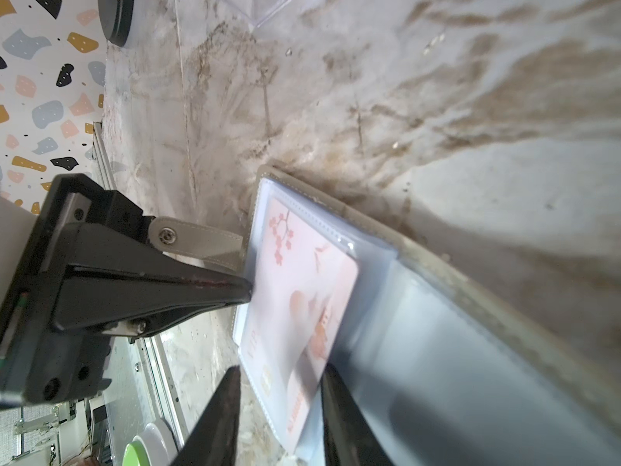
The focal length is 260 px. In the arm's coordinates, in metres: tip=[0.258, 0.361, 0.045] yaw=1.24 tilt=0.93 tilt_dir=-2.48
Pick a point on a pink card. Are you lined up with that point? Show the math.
Pink card: at (304, 272)
Spot straight below the gripper: (300, 371)
Offset right in the image ~ 0.002 m
Offset up in the image ~ 0.037 m
Image right, in the arm's axes = (cos(yaw), sin(yaw)) = (cos(1.24), sin(1.24)) = (0.325, 0.946)
Image up, in the arm's axes = (-sin(yaw), cos(yaw)) = (-0.946, 0.325)
Move = offset right * image right + offset up * image up = 0.002 * (0.325, 0.946) + 0.037 * (-0.946, 0.325) = (-0.034, 0.014) m
New position = tip + move = (0.258, 0.361) + (-0.034, 0.014) = (0.224, 0.375) m
Length of the move = sqrt((-0.034)**2 + 0.014**2) = 0.037 m
Lined up (within 0.02 m)? 0.037 >= 0.02, so no
